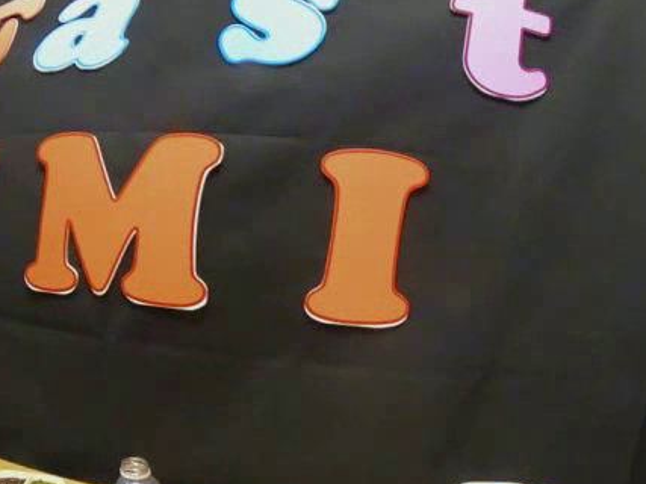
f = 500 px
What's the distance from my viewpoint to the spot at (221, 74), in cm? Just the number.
78.8
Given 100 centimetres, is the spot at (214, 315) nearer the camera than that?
Yes.
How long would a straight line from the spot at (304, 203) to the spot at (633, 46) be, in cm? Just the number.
77.5
